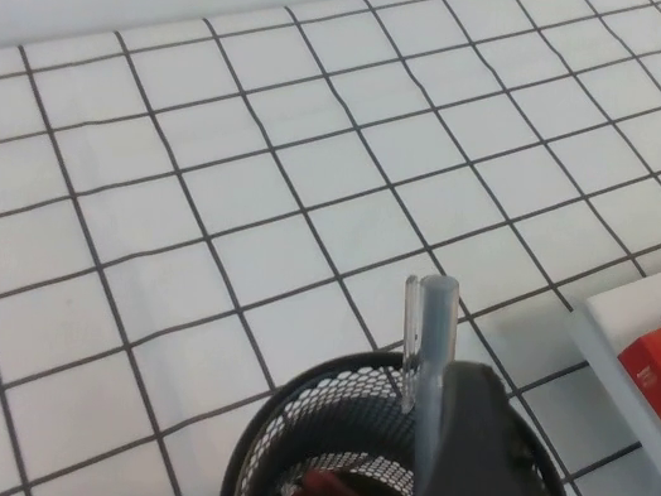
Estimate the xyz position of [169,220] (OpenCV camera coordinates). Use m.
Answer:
(-0.074, -0.013, 0.352)

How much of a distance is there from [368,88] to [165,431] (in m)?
0.219

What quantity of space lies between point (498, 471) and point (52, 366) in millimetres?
259

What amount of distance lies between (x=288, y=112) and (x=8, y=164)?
137 mm

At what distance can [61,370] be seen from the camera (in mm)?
304

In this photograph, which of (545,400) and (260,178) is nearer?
(545,400)

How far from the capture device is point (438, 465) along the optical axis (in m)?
0.080

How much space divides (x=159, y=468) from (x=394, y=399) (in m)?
0.107

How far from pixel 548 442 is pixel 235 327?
139 mm

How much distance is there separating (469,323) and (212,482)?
0.132 m

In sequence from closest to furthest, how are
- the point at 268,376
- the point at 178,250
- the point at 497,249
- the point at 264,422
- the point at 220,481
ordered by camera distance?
the point at 264,422 → the point at 220,481 → the point at 268,376 → the point at 178,250 → the point at 497,249

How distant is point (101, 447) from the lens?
28.8 centimetres

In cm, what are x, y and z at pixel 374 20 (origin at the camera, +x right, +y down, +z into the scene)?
(2.6, -13.4, 45.4)

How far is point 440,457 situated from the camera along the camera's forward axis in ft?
0.271

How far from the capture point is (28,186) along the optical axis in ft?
1.156

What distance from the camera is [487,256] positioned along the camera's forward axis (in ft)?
1.200

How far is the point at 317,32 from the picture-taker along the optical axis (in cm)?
44.1

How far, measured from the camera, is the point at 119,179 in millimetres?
361

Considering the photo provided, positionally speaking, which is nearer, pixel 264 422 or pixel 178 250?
pixel 264 422

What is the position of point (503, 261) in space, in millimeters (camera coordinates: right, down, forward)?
(83, 7, 365)

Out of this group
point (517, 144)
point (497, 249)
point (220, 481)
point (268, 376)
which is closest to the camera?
point (220, 481)

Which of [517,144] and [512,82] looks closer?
[517,144]

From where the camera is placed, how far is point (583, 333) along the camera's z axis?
1.049 ft
